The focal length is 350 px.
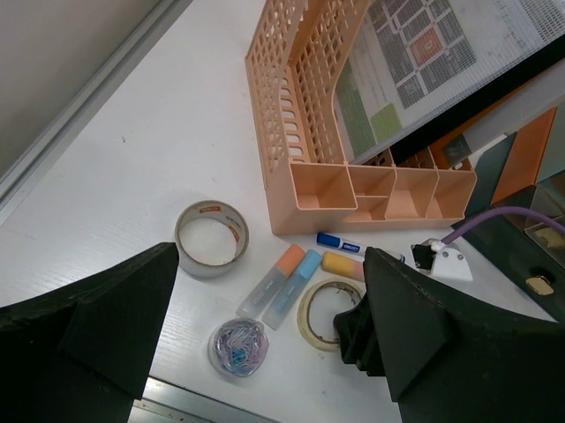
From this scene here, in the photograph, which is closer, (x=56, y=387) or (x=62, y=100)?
(x=56, y=387)

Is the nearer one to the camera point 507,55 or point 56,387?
point 56,387

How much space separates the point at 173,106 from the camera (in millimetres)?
498

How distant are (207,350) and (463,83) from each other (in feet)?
1.328

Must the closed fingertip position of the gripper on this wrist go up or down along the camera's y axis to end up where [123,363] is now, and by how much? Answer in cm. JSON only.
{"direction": "down", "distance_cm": 2.8}

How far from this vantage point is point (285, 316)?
1.422 ft

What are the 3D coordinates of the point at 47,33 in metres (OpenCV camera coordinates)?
(-0.266, -0.206, 0.388)

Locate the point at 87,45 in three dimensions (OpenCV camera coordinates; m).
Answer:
(-0.265, -0.231, 0.467)

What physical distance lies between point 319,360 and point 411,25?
425 mm

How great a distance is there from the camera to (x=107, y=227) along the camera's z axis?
15.76 inches

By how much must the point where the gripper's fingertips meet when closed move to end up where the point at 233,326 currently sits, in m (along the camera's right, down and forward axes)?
(-0.046, 0.102, 0.219)

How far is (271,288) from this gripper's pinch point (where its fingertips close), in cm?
29.1

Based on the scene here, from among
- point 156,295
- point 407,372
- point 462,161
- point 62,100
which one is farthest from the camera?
point 462,161

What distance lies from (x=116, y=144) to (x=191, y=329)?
252 millimetres

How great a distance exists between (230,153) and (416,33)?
0.283 m

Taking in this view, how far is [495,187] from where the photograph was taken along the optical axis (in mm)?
557

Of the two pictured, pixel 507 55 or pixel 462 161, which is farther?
pixel 462 161

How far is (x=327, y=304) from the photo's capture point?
46.0 cm

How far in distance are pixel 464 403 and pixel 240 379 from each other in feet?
1.171

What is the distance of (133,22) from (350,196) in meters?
0.448

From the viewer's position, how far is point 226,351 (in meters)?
0.358

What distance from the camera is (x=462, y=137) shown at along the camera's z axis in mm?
498

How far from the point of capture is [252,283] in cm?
43.5

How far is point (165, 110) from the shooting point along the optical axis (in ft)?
1.607

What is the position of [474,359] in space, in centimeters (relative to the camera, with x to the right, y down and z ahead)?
(3.6, 2.7, 6.4)

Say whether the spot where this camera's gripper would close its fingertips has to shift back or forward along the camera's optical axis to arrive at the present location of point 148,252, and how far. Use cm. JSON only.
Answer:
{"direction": "back", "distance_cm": 1.9}

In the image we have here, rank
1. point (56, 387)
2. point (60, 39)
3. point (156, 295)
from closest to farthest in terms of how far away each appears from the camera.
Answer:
point (56, 387), point (156, 295), point (60, 39)
